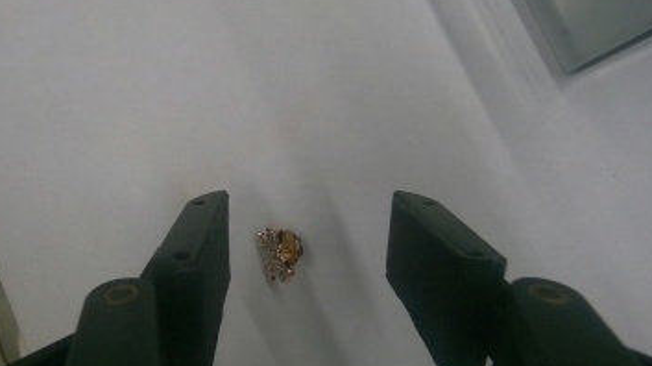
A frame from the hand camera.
the small amber-and-silver trinket est. width (millimeters)	13
depth reading for the small amber-and-silver trinket (millimeters)	124
